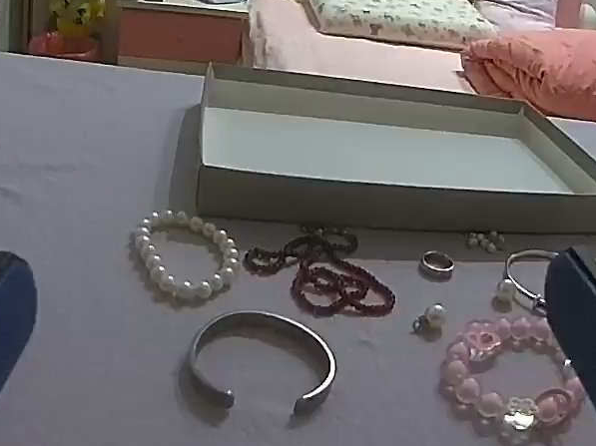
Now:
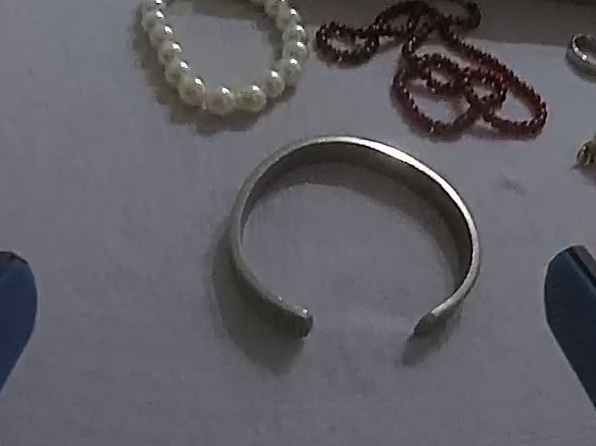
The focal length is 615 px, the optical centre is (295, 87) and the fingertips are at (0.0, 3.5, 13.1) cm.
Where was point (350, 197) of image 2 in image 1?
[260, 345]
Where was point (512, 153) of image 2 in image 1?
[368, 324]
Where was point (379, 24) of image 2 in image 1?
[287, 250]
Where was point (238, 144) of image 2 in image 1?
[193, 314]
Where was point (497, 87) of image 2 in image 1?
[362, 286]
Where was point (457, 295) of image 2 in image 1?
[319, 392]
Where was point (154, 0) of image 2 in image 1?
[142, 230]
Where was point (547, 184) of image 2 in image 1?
[390, 341]
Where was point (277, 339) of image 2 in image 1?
[212, 410]
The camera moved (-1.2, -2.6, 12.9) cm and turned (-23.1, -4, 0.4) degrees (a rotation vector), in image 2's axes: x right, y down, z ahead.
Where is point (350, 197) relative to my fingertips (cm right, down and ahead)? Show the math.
Match in image 1: (260, 345)
Lens distortion: too large to triangulate
Depth by eye ≈ 17.5 cm
Right of the camera = (x - centre x) · depth / focal length = (350 - 295) · 17.5 / 615 = 1.6 cm
Down from the camera = (y - centre y) · depth / focal length = (197 - 87) · 17.5 / 615 = 3.1 cm
Offset = (right, down, depth) - fingertips = (1.6, 3.1, 17.5) - (0.0, 3.5, 13.1) = (1.6, -0.4, 4.4) cm
Between the fingers? no
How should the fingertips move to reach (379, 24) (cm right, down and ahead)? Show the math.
Match in image 1: (287, 250)
Lens distortion: small
With the camera's turn undone = (287, 250) rotated by (23.1, 4, -0.4) degrees = (330, -2)
Disparity in x = 330 - 379 = -49 px
Pixels from centre = 330 - 295 = 35 px
Depth = (focal length · move right - pixels from centre · move ahead) / disparity = (615 · (-1.2) - 35 · 12.9) / (-49) = (-738 - 451.5) / (-49) = -1189.5 / (-49) = 24.3 cm
Right of the camera = (x - centre x) · depth / focal length = (379 - 295) · 24.3 / 615 = 3.3 cm
Down from the camera = (y - centre y) · depth / focal length = (24 - 87) · 24.3 / 615 = -2.5 cm
Offset = (right, down, depth) - fingertips = (3.3, -2.5, 24.3) - (0.0, 3.5, 13.1) = (3.3, -6.0, 11.2) cm
Between the fingers? no
